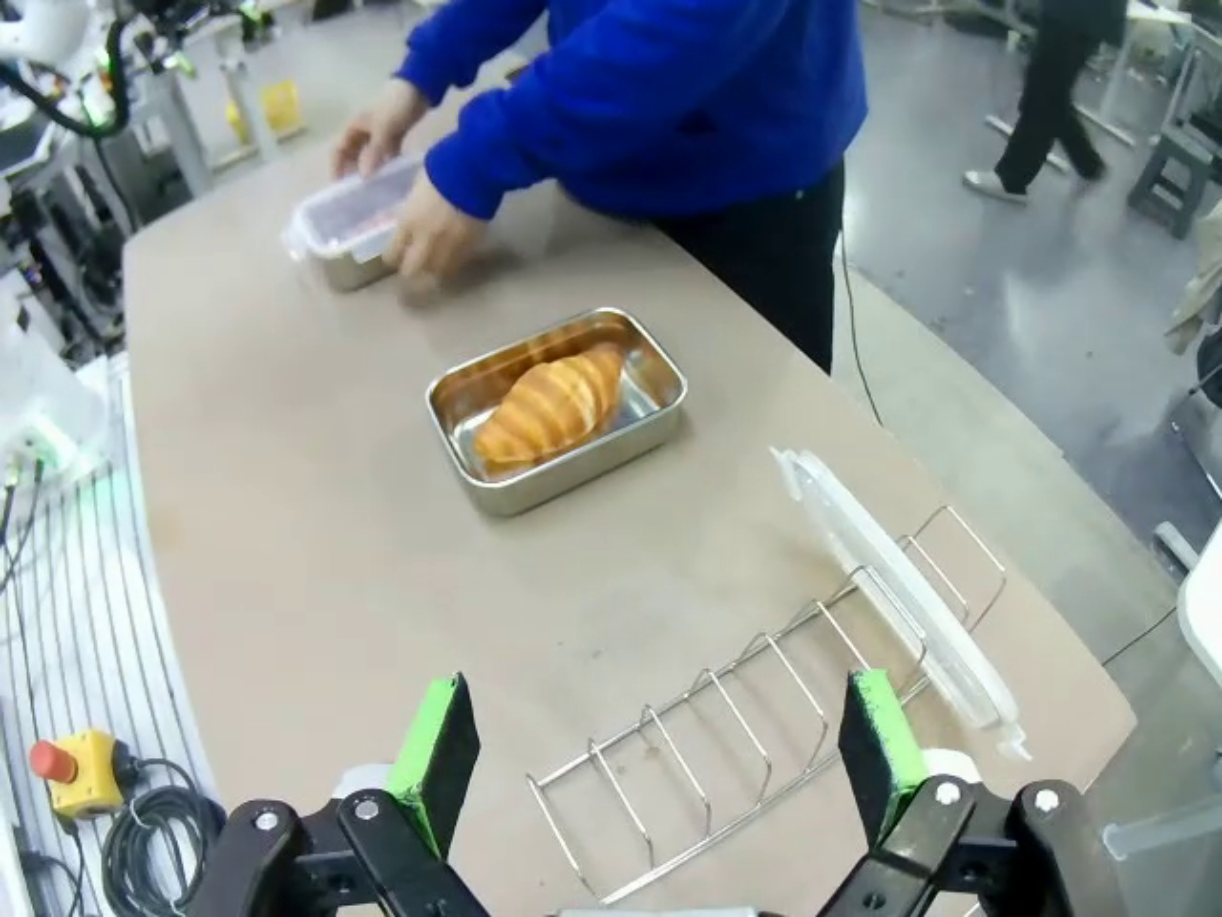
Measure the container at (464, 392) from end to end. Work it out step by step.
Physical size ≈ 19.2 cm
Edges: (452, 456), (666, 357)
Size in pixels = √((666 − 452)² + (456 − 357)²) = 236 px
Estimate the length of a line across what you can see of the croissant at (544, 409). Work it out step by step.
Physical size ≈ 13.3 cm
Edges: (474, 442), (620, 376)
Size in pixels = √((620 − 474)² + (442 − 376)²) = 160 px
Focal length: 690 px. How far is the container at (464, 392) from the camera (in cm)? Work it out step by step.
Depth = focal length × physical size / size in pixels = 690 × 19.2 / 236 = 56.1 cm
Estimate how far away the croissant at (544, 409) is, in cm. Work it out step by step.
Depth = focal length × physical size / size in pixels = 690 × 13.3 / 160 = 57.4 cm
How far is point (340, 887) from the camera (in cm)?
9.1
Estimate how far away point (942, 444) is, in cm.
160.8
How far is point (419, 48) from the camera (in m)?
0.676
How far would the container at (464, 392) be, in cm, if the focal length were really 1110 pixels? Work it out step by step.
Depth = focal length × physical size / size in pixels = 1110 × 19.2 / 236 = 90.3 cm
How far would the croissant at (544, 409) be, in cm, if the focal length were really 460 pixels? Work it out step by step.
Depth = focal length × physical size / size in pixels = 460 × 13.3 / 160 = 38.2 cm
